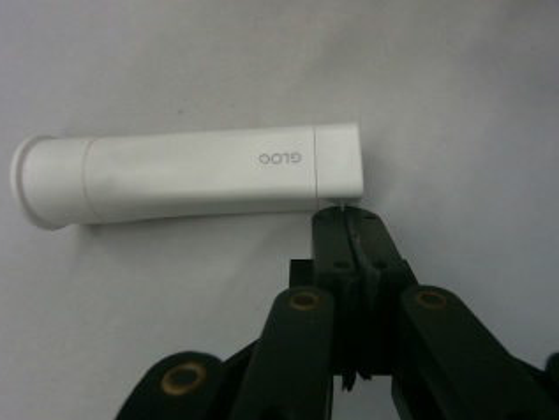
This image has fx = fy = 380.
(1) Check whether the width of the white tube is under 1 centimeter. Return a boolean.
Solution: false
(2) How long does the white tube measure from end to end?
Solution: 8.8 centimeters
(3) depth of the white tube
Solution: 9.8 centimeters
